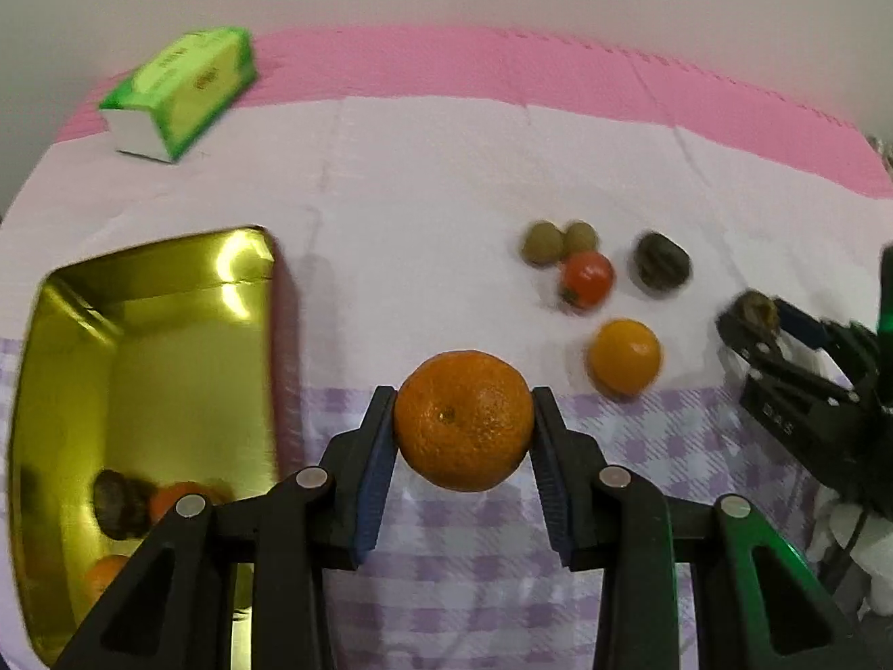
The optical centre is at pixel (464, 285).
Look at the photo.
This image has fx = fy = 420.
Provide the 3D position vector of the orange mandarin in the camera's frame, axes x right, y down, z forward, in centimeters.
(0.0, 3.3, 9.6)

